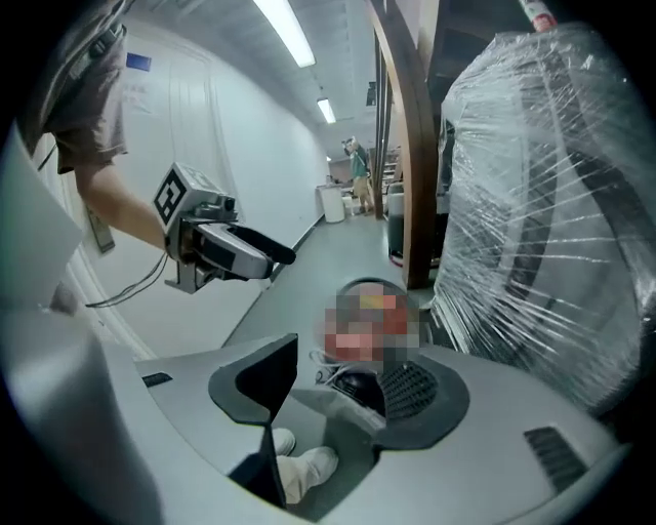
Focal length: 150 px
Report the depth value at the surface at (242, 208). approximately 114.1 cm
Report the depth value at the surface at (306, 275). approximately 151.3 cm
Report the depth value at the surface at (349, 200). approximately 341.3 cm
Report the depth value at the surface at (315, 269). approximately 160.4 cm
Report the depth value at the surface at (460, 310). approximately 37.8 cm
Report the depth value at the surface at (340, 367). approximately 32.1 cm
